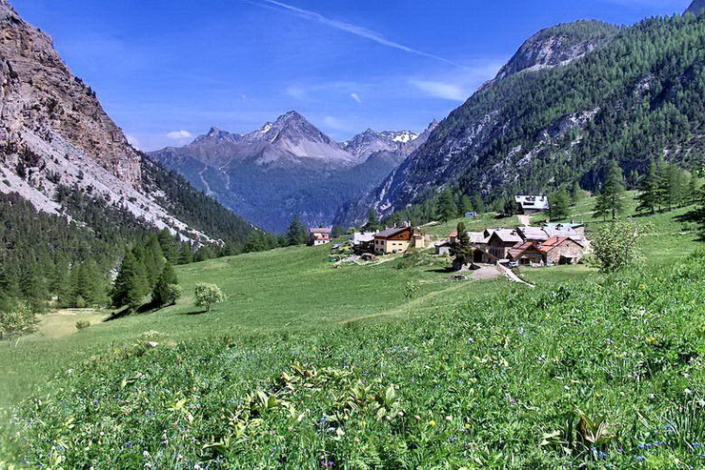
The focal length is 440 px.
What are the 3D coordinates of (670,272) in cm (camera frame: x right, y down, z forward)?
(1176, 138, 1644)

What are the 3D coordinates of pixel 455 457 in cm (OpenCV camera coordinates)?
(124, 266, 532)

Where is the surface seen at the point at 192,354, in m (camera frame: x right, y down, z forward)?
(-6.21, 4.63, 17.27)

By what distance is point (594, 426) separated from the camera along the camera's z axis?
5672 mm

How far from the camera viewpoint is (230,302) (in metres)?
70.7

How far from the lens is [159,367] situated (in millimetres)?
14555

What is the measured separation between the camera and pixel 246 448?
6.11m

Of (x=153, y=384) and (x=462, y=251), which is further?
(x=462, y=251)

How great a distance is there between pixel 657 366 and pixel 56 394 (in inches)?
551

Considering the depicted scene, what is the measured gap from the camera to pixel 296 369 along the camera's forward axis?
1012cm

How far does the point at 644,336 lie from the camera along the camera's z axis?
9.27m

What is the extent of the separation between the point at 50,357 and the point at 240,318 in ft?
87.1

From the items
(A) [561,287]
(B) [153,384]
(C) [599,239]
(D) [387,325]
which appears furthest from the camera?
(C) [599,239]

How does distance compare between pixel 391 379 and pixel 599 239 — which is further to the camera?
pixel 599 239

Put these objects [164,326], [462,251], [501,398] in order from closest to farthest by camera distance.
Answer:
[501,398] < [164,326] < [462,251]

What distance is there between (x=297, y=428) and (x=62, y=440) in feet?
11.9

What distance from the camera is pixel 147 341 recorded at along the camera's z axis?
22.9m

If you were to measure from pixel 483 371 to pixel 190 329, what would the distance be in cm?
4348

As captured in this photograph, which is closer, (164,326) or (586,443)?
(586,443)

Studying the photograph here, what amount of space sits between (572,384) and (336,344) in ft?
31.6

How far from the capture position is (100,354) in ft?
71.4

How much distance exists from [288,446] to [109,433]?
324 centimetres

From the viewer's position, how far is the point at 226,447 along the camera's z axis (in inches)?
243
